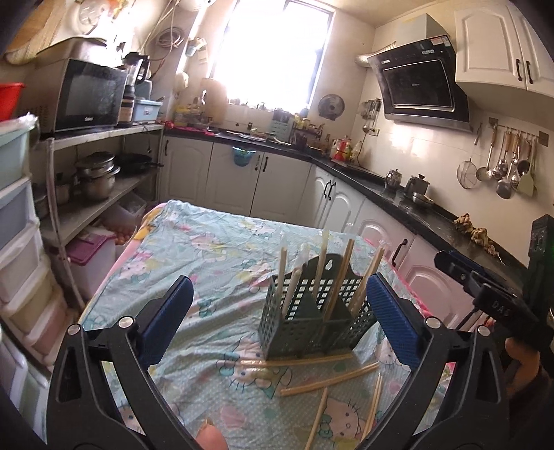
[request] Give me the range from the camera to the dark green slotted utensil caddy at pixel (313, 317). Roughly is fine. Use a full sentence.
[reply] As far as I can tell, the dark green slotted utensil caddy at pixel (313, 317) is 0.3 meters from the camera.
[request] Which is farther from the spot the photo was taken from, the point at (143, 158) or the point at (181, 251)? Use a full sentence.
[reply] Of the pair the point at (143, 158) and the point at (181, 251), the one farther out is the point at (143, 158).
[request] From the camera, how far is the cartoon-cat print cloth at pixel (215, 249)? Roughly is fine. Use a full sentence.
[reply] The depth of the cartoon-cat print cloth at pixel (215, 249) is 0.5 meters.
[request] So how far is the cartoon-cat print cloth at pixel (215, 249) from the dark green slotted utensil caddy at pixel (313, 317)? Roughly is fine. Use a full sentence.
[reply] Taking depth into account, the cartoon-cat print cloth at pixel (215, 249) and the dark green slotted utensil caddy at pixel (313, 317) are 0.3 meters apart.
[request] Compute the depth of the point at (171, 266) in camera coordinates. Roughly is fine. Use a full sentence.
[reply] Along the camera's viewing axis, the point at (171, 266) is 0.4 meters out.
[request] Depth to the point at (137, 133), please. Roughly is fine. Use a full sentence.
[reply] The camera sees the point at (137, 133) at a depth of 1.3 meters.
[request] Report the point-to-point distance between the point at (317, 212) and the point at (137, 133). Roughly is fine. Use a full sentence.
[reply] Taking depth into account, the point at (317, 212) and the point at (137, 133) are 1.6 meters apart.
